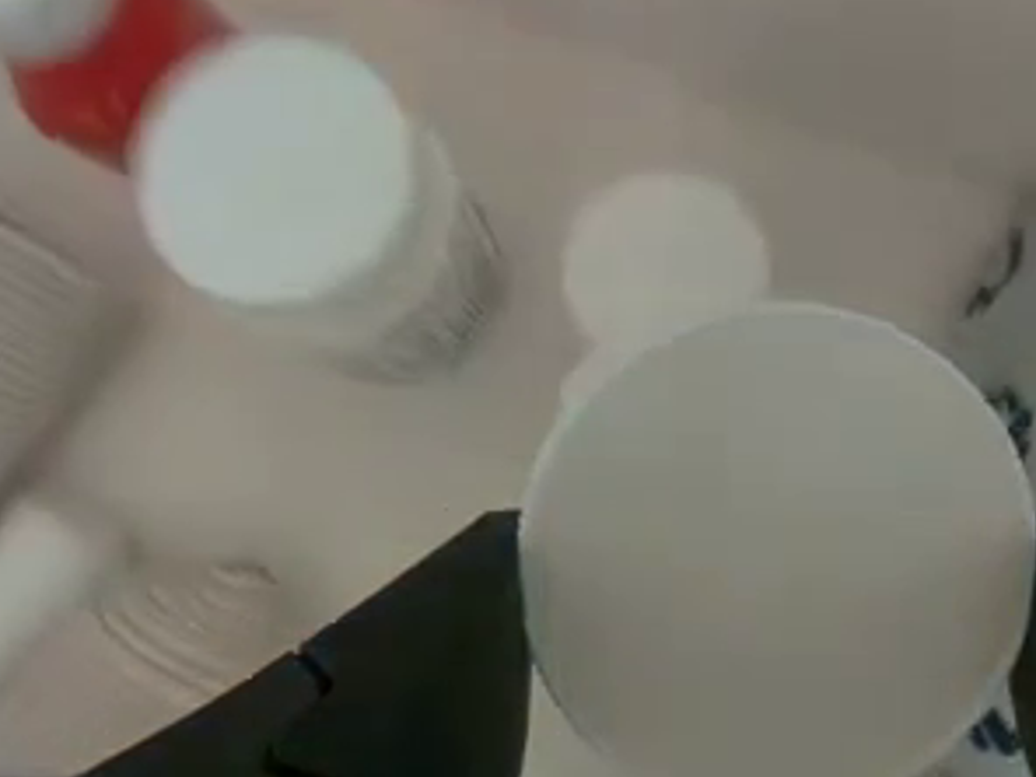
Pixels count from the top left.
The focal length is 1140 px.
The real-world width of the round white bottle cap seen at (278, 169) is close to 0.043 m.
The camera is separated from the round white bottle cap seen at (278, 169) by 0.169 m.
